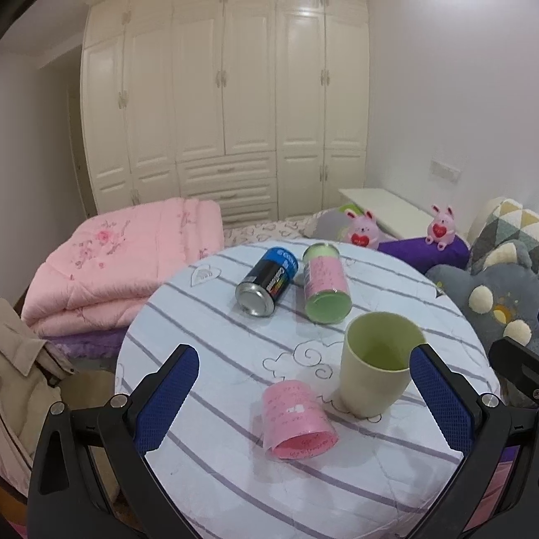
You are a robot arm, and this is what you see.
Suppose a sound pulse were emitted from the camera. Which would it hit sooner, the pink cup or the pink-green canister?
the pink cup
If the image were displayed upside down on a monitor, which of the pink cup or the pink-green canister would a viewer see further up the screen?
the pink cup
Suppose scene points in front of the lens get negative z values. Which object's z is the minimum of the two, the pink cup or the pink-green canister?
the pink-green canister
